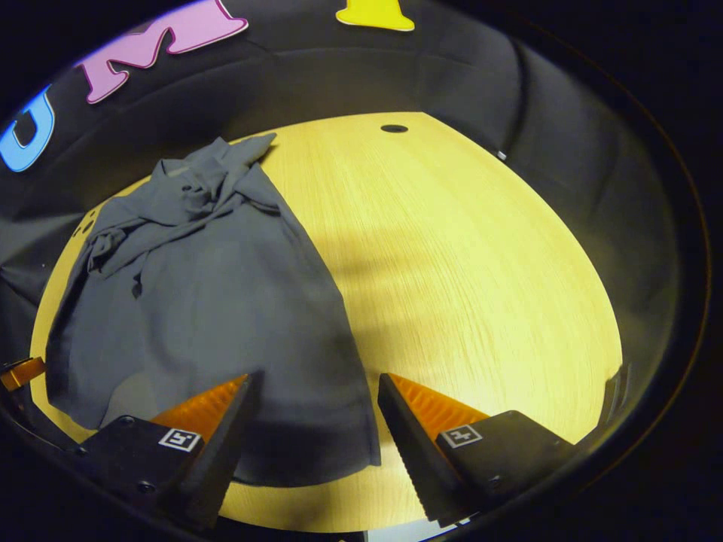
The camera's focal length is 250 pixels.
**Tell me how far into the scene the spot at pixel 399,353 sits, measured from the camera. I need it in centimeters. Use a full sentence.**
Seen from the camera, the spot at pixel 399,353 lies at a depth of 16.9cm.

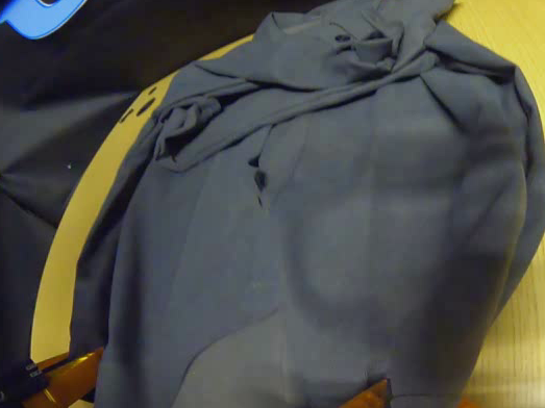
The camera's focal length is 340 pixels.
**Tell me how far into the scene the spot at pixel 321,348 sits, measured from the camera. I need it in centimeters. Use a full sentence.**
Seen from the camera, the spot at pixel 321,348 lies at a depth of 15.5cm.

